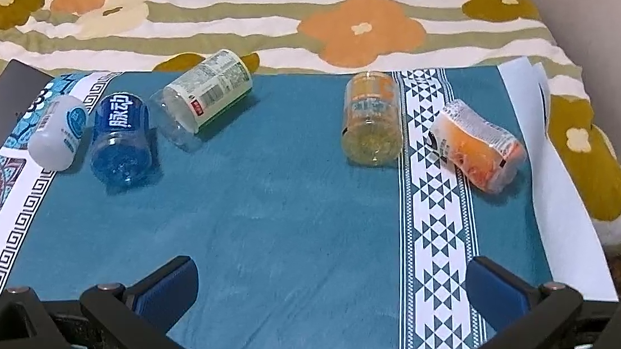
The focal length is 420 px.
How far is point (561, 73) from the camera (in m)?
0.717
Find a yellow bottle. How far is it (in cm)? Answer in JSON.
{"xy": [371, 128], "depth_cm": 38.5}
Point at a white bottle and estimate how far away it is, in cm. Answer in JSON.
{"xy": [55, 139], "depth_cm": 39.4}
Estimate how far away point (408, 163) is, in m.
0.420
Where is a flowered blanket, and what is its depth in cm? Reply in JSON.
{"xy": [333, 7], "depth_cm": 97.3}
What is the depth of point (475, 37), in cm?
86.1
